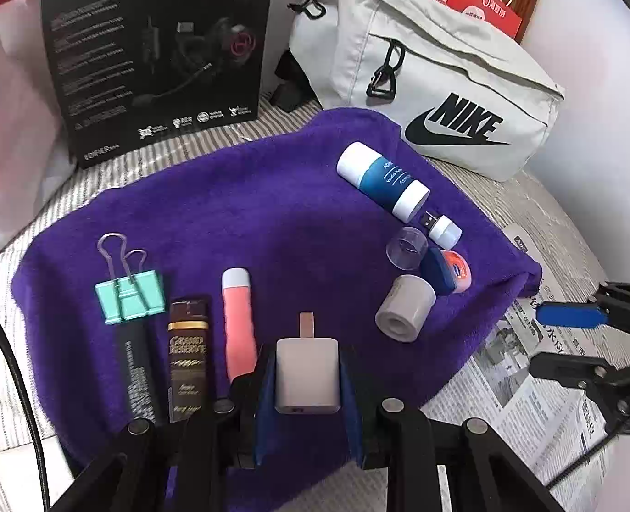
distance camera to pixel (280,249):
193 millimeters
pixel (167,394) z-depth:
123 millimeters
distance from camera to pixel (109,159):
229 millimeters
